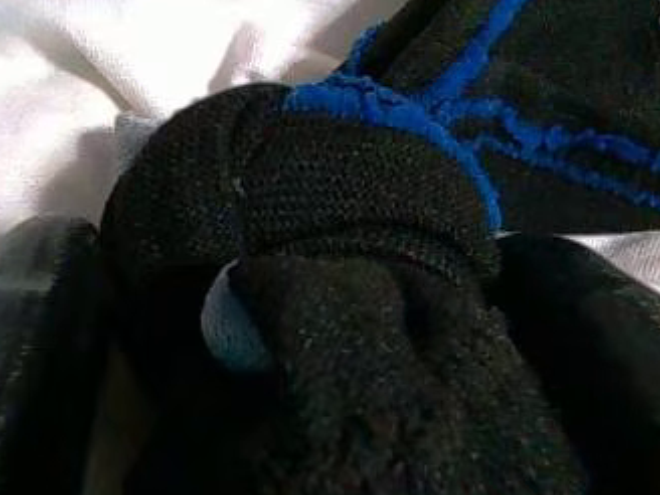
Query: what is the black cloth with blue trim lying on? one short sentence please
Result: it's lying on white fabric.
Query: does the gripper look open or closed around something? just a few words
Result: closed around black fabric
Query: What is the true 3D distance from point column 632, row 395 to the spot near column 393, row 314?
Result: about 2.1cm
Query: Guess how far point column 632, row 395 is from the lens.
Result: about 7.1cm
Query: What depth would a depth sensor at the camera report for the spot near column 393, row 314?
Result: about 6.6cm
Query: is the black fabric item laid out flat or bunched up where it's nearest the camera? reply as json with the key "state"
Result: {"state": "bunched up"}
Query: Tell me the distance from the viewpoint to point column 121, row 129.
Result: about 11.0cm
